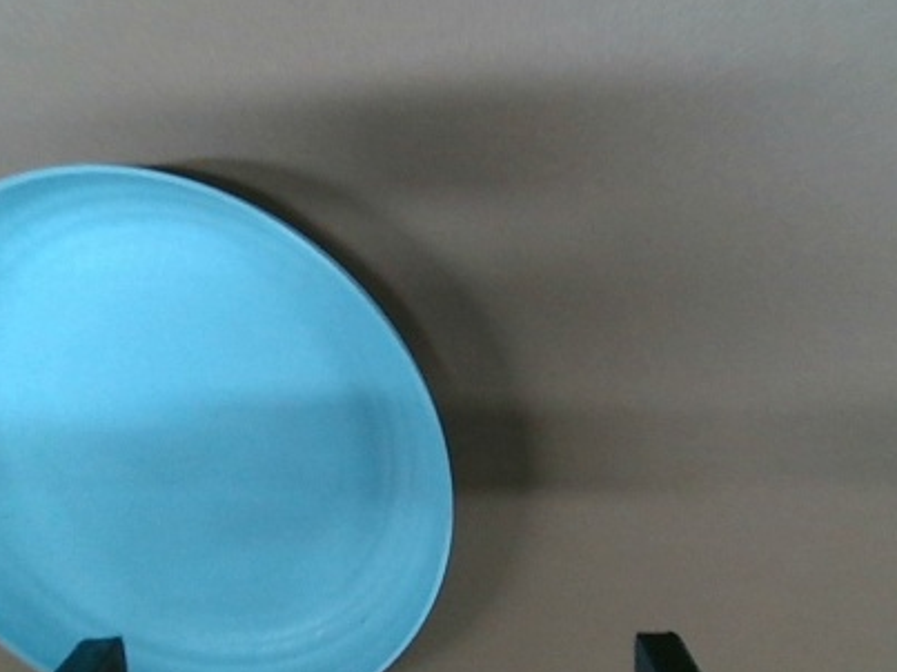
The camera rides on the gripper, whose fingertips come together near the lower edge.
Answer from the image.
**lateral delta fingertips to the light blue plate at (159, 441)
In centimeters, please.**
left: 8.5 cm

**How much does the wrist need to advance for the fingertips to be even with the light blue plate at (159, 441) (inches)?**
roughly 5.2 in

